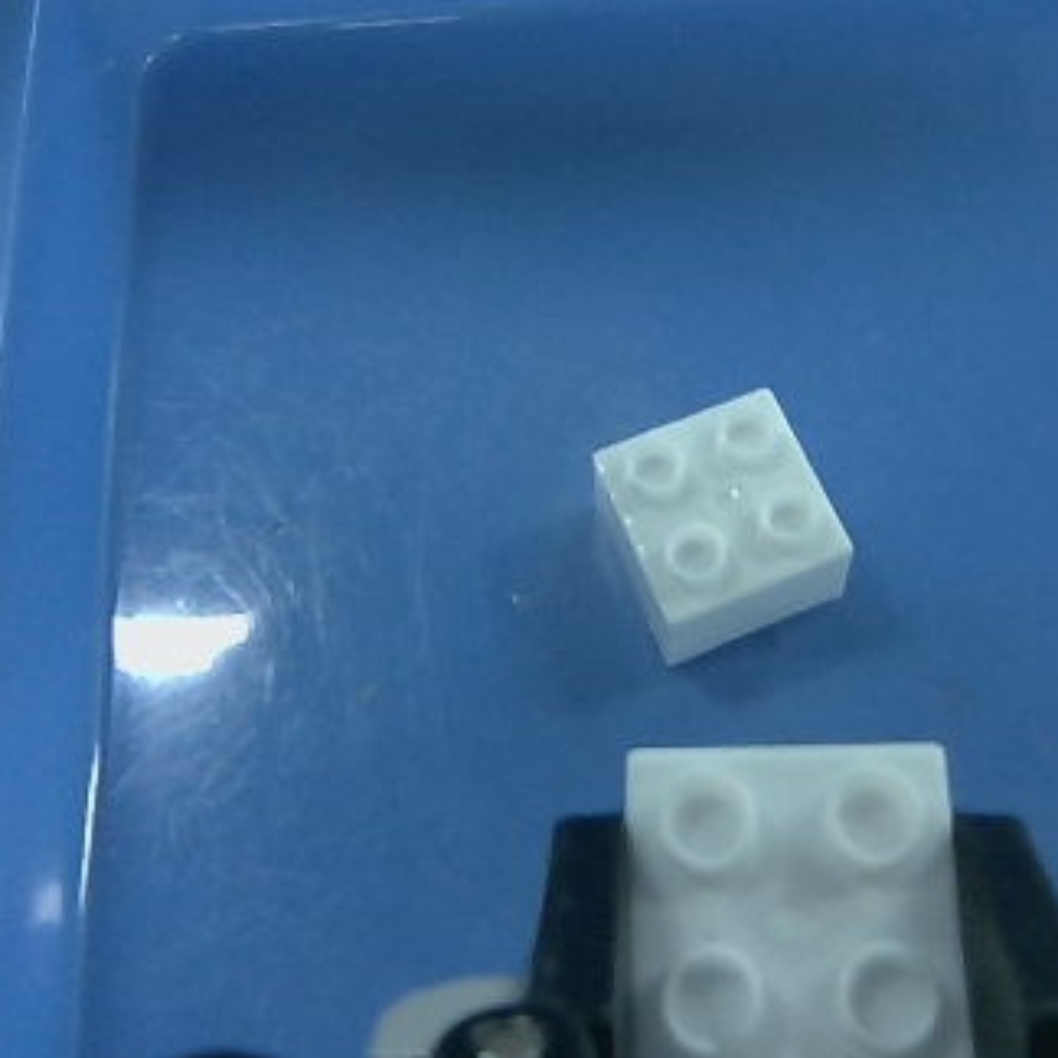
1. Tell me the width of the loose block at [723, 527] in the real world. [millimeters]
about 33 mm
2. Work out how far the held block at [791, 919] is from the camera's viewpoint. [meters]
about 0.140 m
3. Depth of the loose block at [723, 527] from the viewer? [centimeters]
about 23.7 cm
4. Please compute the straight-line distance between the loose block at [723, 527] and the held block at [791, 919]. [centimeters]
about 10.0 cm
